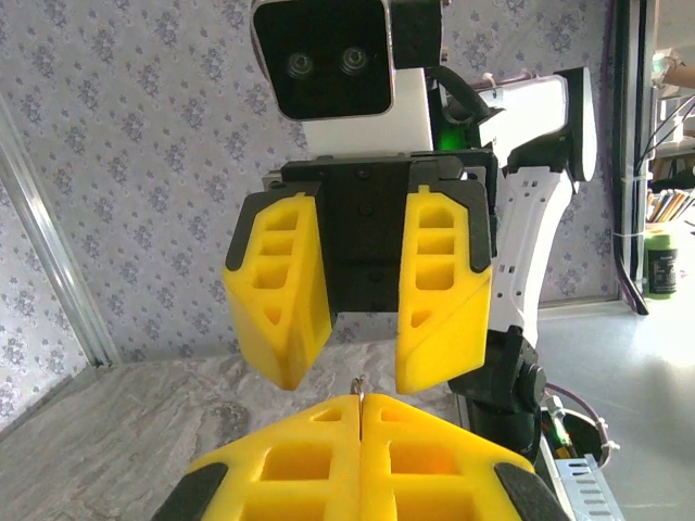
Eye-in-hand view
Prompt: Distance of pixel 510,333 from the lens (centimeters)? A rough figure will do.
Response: Depth: 40 cm.

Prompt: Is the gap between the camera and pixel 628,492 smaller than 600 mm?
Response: Yep.

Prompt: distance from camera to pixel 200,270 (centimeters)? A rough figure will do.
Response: Depth: 82 cm.

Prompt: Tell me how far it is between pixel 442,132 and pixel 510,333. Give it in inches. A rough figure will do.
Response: I get 9 in.

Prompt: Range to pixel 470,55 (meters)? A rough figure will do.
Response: I'd estimate 0.62 m.

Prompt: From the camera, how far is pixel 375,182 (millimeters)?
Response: 162 mm, roughly.

